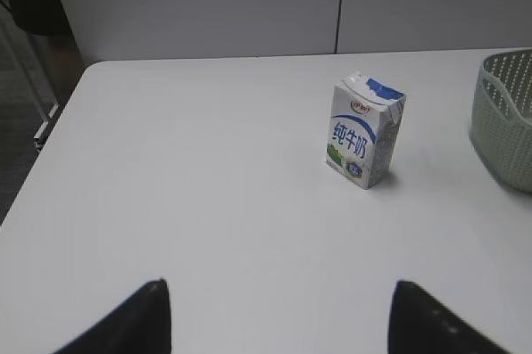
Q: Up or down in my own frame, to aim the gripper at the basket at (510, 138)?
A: Down
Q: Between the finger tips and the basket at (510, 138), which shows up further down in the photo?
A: The finger tips
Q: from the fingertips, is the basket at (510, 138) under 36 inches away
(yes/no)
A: Yes
